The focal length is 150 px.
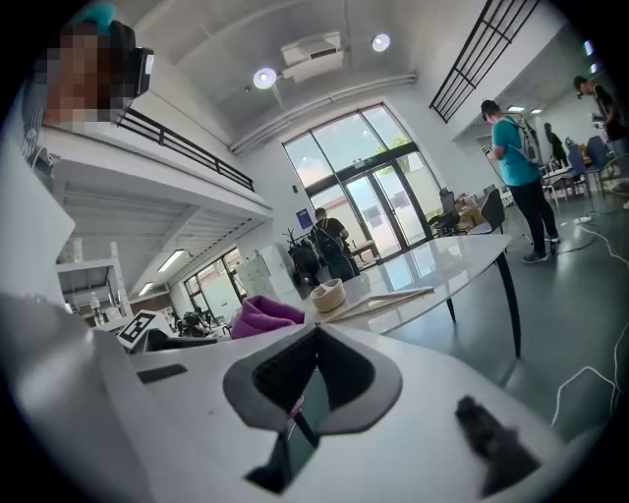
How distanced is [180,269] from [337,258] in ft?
19.848

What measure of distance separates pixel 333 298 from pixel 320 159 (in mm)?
4346

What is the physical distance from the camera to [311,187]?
3961 mm

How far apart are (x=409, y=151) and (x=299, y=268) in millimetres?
4473

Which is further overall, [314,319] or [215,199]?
[215,199]

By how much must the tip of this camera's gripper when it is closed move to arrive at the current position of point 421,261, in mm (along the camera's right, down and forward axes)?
(578, -3, 616)

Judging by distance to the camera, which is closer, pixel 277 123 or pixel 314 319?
pixel 314 319

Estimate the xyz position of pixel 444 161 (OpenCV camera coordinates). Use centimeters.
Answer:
(357.0, -256.1, 301.1)

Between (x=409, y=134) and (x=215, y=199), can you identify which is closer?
(x=215, y=199)

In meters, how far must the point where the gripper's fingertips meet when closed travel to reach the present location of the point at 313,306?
0.820

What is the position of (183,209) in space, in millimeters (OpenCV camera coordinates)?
(-2346, -755, 2031)

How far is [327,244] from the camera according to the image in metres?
2.052

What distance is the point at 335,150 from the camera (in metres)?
3.855

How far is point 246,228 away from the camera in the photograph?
156.06 inches

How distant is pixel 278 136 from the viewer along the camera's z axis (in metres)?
3.739

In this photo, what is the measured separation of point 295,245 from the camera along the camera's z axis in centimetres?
313.6

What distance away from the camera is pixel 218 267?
15.104ft

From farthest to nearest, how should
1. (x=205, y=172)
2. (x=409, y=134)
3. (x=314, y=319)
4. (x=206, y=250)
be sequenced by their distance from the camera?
1. (x=206, y=250)
2. (x=409, y=134)
3. (x=205, y=172)
4. (x=314, y=319)

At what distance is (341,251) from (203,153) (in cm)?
327.7

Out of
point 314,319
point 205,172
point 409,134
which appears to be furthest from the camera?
point 409,134

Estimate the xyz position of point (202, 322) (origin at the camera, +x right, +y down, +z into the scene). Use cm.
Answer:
(-357.7, 219.1, 372.7)

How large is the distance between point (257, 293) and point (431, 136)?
6.642 meters

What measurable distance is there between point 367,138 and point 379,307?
499.6 cm

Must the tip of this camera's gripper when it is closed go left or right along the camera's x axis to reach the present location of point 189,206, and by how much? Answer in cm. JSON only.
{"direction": "left", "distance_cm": 218.8}

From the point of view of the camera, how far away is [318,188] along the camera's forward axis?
393.5 centimetres

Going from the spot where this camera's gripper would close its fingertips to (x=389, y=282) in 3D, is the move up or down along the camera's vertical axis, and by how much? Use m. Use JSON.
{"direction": "down", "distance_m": 0.093}

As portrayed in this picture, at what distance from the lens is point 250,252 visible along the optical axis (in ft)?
13.201
